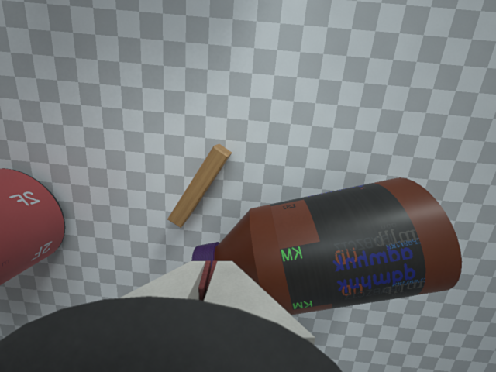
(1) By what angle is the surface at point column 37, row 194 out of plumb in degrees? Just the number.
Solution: 0
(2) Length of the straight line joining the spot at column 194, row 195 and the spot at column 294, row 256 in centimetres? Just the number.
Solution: 7.0
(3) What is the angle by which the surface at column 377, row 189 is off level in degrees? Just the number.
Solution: 83
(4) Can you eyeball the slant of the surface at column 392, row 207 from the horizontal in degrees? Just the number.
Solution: 56
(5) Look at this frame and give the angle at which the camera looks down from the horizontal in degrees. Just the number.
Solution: 75
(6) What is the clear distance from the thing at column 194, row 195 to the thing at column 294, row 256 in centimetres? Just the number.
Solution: 1.6
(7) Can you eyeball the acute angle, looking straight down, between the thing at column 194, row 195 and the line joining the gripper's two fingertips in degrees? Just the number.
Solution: 56
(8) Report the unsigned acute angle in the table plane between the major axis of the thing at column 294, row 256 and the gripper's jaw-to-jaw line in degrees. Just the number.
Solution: 14
